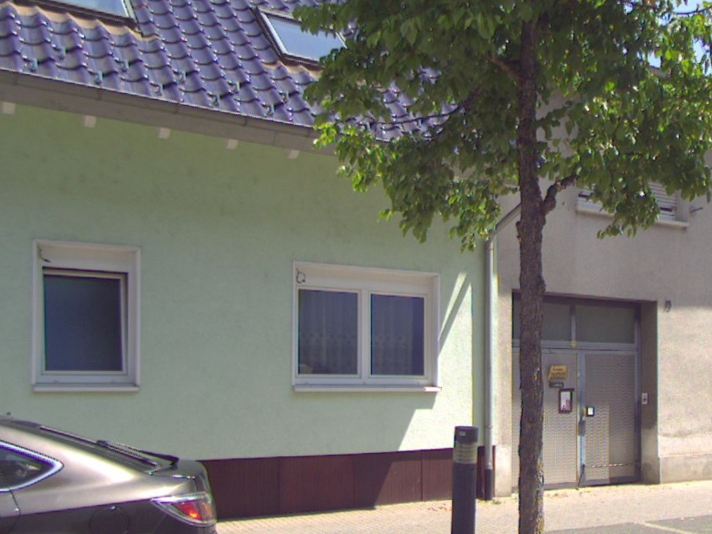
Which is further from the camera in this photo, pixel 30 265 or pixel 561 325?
pixel 561 325

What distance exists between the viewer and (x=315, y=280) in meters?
10.2

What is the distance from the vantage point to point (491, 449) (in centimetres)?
1100

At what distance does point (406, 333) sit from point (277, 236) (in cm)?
223

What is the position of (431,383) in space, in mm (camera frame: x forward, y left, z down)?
(10673, -980, 1431)

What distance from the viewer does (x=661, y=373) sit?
1274cm

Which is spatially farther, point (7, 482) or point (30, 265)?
point (30, 265)

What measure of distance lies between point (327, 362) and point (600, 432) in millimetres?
4714

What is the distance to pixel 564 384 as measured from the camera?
12.2 metres

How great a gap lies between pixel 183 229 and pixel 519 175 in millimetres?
4506

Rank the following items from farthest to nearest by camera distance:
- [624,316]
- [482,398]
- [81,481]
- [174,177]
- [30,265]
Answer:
[624,316] > [482,398] > [174,177] > [30,265] > [81,481]

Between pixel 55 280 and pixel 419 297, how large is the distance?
4286 millimetres

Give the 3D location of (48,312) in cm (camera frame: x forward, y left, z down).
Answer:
(891, 311, 47)

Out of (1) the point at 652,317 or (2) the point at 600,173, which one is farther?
(1) the point at 652,317

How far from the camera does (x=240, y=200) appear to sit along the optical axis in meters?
9.75

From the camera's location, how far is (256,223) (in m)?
9.79

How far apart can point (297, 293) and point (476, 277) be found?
243 centimetres

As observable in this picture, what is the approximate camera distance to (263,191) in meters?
9.87

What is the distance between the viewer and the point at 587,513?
934 cm

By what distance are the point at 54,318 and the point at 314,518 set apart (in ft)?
11.4

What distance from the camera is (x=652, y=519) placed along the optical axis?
892 cm

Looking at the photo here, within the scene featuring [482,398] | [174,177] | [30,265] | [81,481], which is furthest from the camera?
[482,398]

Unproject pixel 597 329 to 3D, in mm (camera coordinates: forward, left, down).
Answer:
(12662, -3728, 916)
